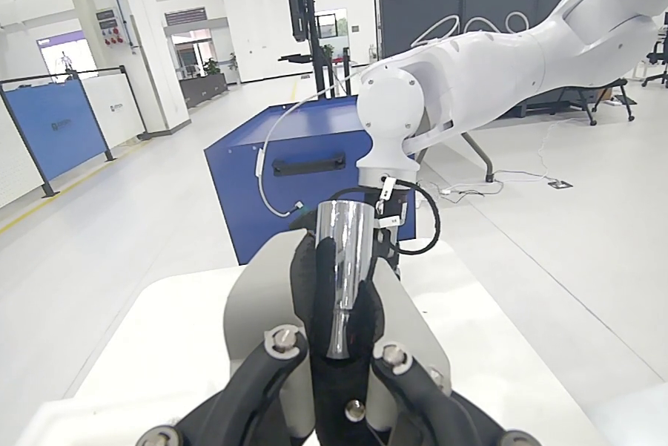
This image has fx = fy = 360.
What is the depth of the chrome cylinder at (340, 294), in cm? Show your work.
True span ≈ 5.5 cm
Opposite edges: (336, 359), (347, 200)
Span in pixels = √((347 − 336)² + (359 − 200)²) = 159 px
Depth = focal length × true span / span in pixels = 360 × 5.5 / 159 = 12.5 cm
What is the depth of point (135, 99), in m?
5.47
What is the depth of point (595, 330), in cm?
126.8
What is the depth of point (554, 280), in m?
1.55
